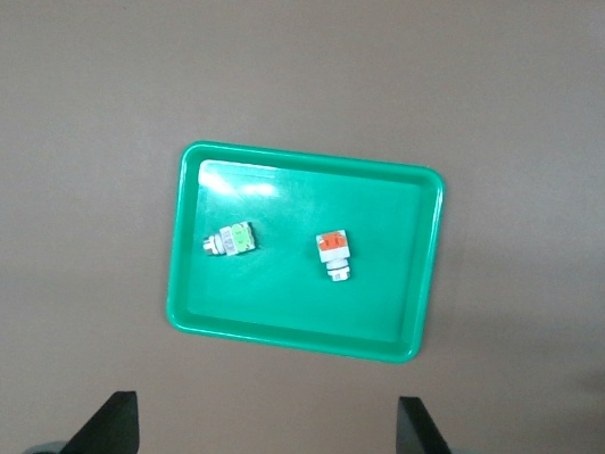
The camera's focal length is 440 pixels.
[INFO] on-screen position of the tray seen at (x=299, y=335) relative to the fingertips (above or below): above
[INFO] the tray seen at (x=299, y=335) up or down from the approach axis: down
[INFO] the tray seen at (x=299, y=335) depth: 59.5 cm
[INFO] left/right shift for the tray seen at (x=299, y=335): right 1.5 cm
